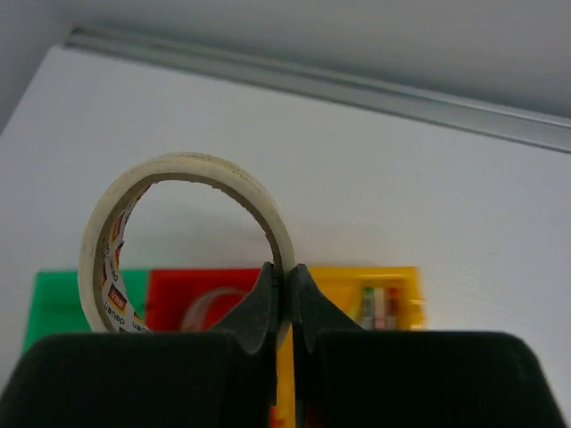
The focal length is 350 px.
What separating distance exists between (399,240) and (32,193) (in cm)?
47.1

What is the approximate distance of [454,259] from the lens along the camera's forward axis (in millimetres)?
356

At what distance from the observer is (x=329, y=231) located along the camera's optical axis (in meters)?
0.385

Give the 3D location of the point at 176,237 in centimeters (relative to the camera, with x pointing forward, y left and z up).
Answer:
(41.1, 13.3, -2.5)

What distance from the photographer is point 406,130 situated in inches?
15.88

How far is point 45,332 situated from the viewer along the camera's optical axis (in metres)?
0.352

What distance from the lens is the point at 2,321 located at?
415mm

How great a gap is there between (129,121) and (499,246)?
47.1 cm

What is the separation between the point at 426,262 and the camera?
1.180 feet

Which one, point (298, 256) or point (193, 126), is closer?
point (298, 256)

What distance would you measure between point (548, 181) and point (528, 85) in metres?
0.114

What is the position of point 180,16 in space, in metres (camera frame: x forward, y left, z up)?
(0.463, 0.146, 0.267)

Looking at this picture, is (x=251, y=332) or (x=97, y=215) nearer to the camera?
(x=251, y=332)

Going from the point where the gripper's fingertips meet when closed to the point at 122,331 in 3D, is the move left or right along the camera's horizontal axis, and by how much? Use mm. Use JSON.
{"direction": "left", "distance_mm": 63}

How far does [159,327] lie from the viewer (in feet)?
1.126

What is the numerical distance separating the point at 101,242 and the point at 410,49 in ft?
1.293

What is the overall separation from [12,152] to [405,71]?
54.1cm

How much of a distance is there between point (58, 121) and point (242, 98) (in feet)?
0.878

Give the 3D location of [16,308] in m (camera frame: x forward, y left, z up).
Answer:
(0.417, 0.329, -0.111)

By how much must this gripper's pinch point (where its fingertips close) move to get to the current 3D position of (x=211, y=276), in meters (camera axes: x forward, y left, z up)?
(0.167, 0.068, -0.031)

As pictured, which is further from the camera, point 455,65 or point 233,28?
point 233,28

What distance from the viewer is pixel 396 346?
3.3 cm

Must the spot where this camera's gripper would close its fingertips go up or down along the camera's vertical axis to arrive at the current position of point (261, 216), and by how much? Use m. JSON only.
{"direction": "up", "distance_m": 0.023}

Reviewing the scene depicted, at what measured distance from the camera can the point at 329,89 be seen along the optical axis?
448mm

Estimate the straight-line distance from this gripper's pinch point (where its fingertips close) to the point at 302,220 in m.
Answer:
0.245

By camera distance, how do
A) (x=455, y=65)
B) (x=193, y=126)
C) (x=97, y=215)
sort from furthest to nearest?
(x=193, y=126) → (x=455, y=65) → (x=97, y=215)

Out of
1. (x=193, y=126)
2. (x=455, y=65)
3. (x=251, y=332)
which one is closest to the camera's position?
(x=251, y=332)
